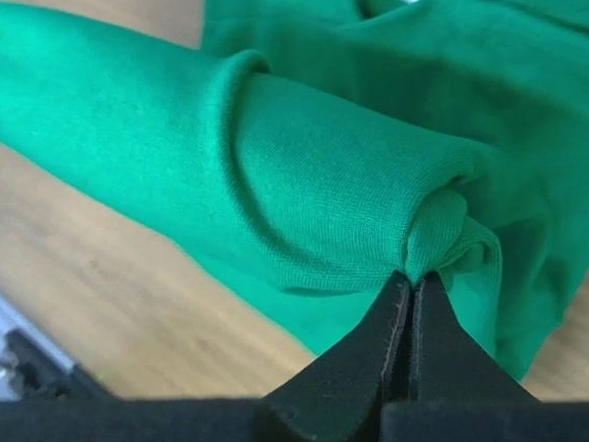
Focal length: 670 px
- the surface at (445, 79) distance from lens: 10 in
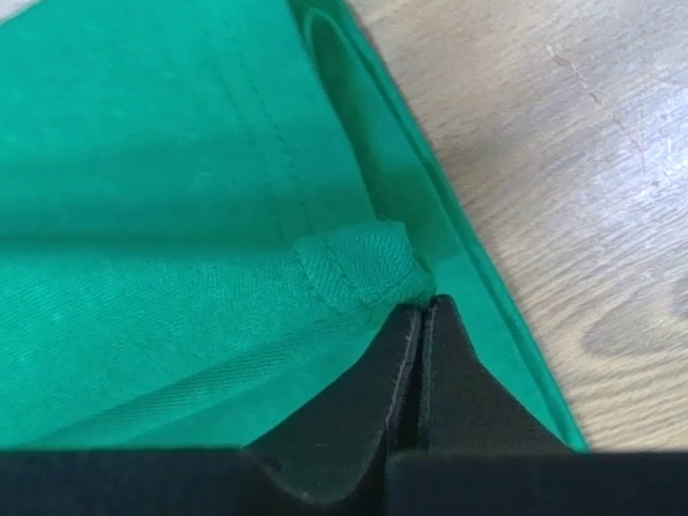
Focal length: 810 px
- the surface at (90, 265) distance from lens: 8 in
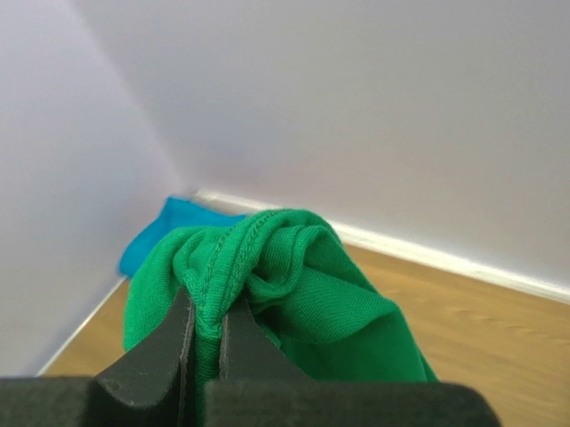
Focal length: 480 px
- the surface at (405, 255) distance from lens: 31 in
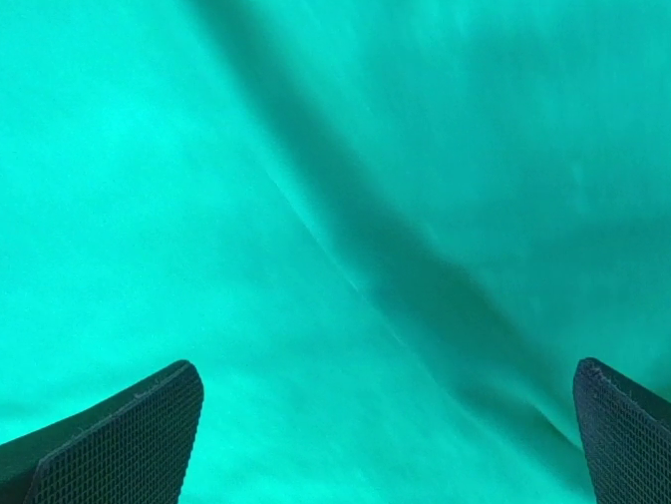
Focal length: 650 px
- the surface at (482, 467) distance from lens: 8 in
